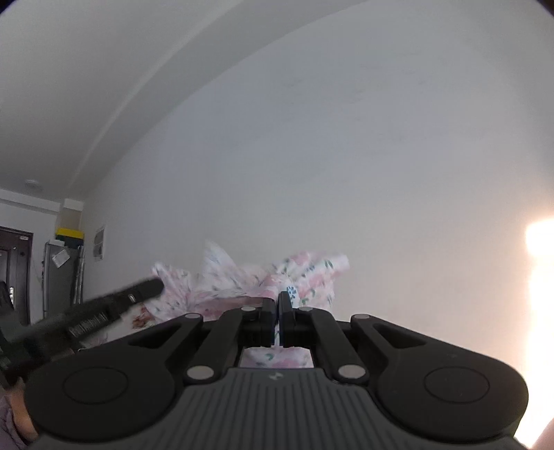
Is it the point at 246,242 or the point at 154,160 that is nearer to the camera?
the point at 246,242

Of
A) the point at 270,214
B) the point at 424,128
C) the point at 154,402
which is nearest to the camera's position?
the point at 154,402

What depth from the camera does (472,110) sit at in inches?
22.67

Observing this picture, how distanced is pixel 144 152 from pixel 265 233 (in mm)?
1416

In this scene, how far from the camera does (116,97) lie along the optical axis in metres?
1.428

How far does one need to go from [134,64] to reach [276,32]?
92.2 centimetres

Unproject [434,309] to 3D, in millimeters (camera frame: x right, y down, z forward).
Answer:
(448, 215, 617)

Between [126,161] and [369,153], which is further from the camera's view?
[126,161]

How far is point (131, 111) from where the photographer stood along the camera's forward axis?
151.2 cm

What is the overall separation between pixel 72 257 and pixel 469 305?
352.8 centimetres

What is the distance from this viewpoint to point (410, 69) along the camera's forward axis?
0.699 meters

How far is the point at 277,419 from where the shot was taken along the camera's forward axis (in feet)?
0.135

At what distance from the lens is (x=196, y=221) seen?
121.8 centimetres

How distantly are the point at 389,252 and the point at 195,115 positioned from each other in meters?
1.290

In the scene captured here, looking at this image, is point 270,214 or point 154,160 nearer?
point 270,214

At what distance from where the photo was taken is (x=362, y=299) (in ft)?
2.424

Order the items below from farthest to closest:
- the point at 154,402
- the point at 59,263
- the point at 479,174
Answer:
the point at 59,263 > the point at 479,174 > the point at 154,402

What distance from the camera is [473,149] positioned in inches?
22.84

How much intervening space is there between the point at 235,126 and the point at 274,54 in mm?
434

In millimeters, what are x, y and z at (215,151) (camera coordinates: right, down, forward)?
(-302, -401, 1195)

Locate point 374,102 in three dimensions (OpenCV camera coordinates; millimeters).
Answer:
(338, -455, 771)

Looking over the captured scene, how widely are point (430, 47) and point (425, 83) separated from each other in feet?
0.643

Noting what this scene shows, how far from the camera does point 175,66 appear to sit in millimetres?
1173
